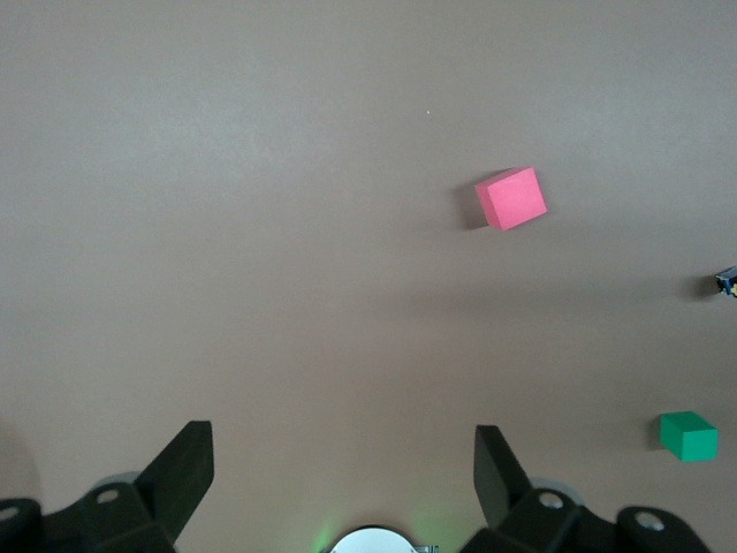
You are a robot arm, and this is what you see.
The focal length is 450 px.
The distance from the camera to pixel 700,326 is 65.2 cm.
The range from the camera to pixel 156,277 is 61.8 cm.
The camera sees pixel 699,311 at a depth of 64.6 cm.
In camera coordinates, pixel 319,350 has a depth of 64.8 cm.
